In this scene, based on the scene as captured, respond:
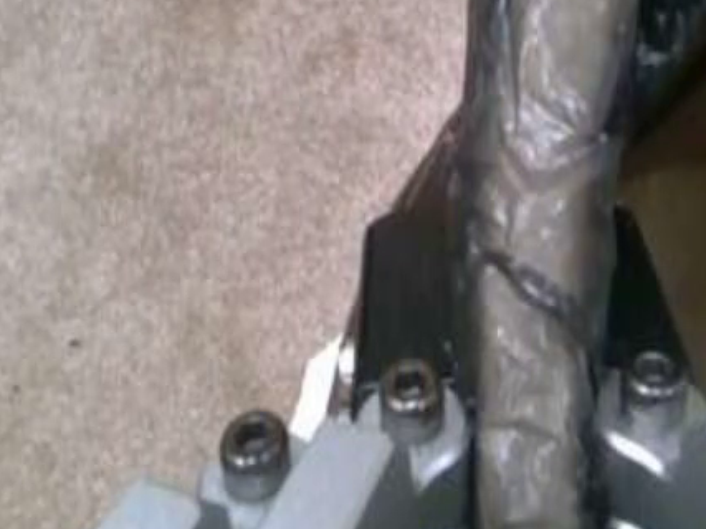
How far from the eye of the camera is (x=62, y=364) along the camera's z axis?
43.4 cm

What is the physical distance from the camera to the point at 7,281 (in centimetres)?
46.0

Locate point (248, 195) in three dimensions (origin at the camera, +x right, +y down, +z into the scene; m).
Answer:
(-0.060, -0.031, 0.486)

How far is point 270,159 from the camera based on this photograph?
49.8cm

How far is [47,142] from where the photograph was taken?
0.505 metres

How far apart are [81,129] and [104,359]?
131 millimetres

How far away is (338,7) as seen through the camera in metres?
0.568

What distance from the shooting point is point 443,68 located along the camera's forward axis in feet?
1.774

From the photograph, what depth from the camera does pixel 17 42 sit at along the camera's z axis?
1.802 ft

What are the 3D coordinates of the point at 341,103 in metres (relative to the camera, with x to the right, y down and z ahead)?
(-0.006, -0.079, 0.523)

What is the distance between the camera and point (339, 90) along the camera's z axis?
1.733 ft

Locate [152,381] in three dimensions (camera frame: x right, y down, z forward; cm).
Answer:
(-10.0, 4.4, 42.8)

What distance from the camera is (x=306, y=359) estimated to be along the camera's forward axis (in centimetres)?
43.4
